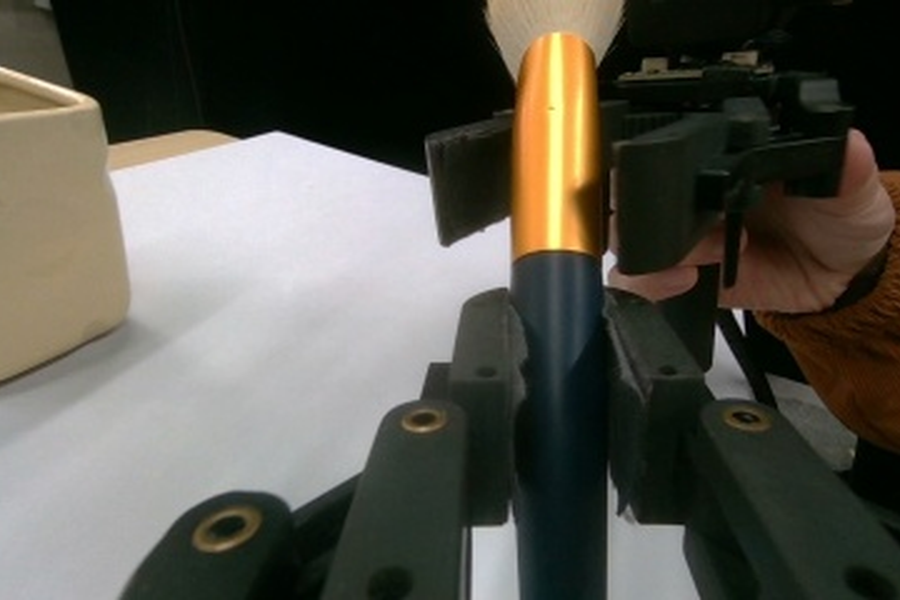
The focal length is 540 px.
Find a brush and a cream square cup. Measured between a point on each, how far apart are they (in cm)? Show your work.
Brush: at (551, 33), depth: about 9.5 cm
Cream square cup: at (51, 283), depth: about 22.1 cm
Difference across the image: about 19.8 cm
Depth difference = 22.1 - 9.5 = 12.6 cm
Total distance = sqrt(difference across the image^2 + depth difference^2) = sqrt(19.8^2 + 12.6^2) = 23.5 cm
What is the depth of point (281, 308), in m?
0.308
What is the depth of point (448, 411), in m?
0.066
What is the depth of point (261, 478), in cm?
21.0
